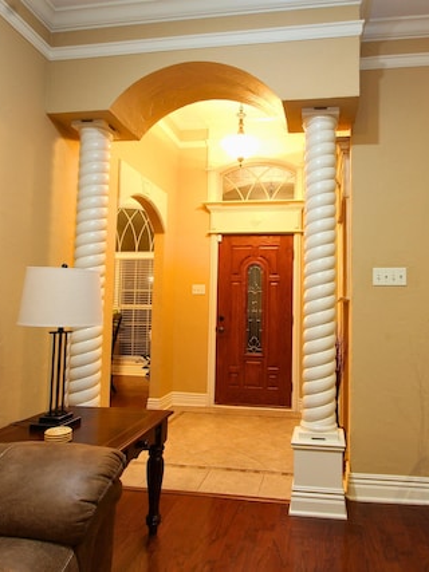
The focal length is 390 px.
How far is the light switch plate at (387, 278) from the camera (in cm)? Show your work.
Edge pixels: (372, 276), (407, 277)
Real span ≈ 22.4 cm
Apparent span = sqrt((407 - 372)^2 + (277 - 276)^2) = 35 px
Distance = focal length * real span / apparent span = 390 * 22.4 / 35 = 249.6 cm
